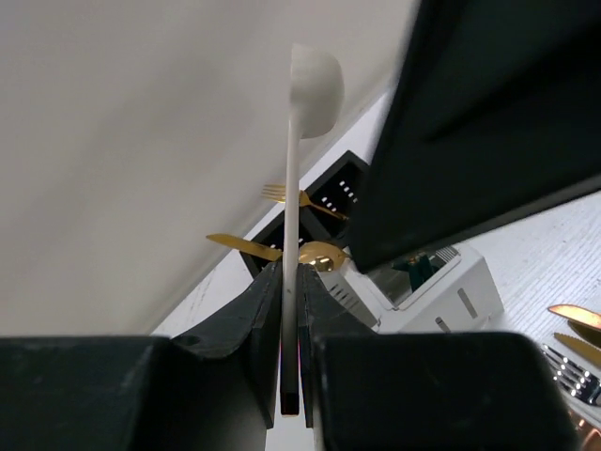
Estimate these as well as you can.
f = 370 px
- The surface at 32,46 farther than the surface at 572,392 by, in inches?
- 3.1 inches
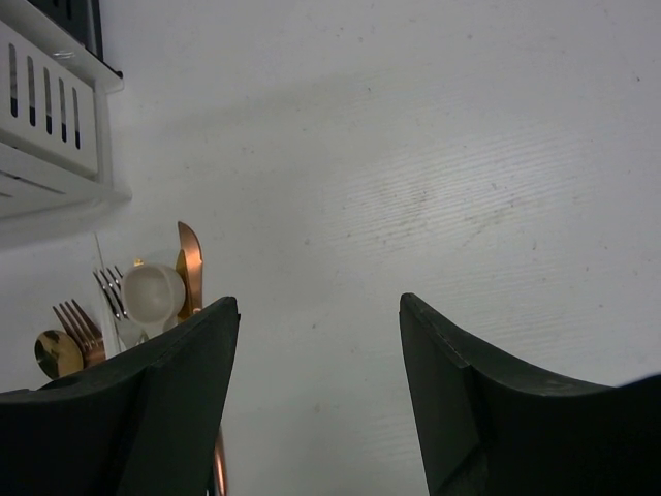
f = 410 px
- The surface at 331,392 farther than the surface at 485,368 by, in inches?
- 8.7 inches
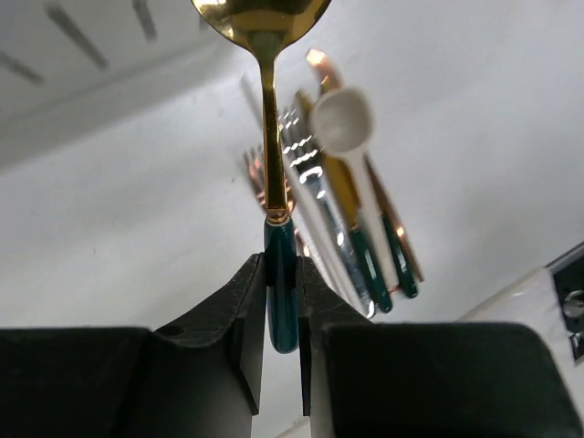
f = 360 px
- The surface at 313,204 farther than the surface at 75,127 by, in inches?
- 2.0 inches
